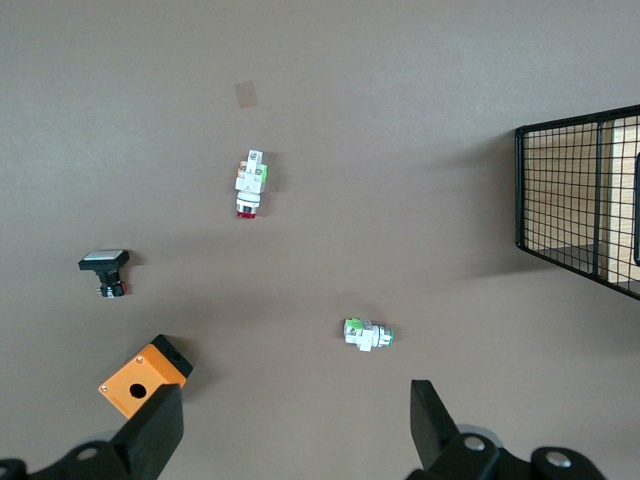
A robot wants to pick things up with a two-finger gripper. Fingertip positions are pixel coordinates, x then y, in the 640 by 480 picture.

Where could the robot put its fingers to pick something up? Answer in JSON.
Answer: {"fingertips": [[351, 347], [360, 311]]}

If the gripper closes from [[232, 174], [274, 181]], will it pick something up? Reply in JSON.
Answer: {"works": true}

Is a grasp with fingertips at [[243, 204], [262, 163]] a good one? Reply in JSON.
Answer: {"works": false, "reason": "too_narrow"}

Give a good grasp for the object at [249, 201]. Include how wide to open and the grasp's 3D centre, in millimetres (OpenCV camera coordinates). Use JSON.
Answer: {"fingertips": [[232, 179], [272, 188]], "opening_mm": 52, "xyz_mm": [-89, -77, 492]}

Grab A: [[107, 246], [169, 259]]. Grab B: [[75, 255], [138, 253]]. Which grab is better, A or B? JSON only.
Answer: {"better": "B", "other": "slips"}

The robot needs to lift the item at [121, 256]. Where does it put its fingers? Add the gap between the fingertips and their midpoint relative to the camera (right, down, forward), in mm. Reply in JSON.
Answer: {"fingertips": [[90, 243], [128, 300]], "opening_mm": 89, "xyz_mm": [-286, 38, 516]}

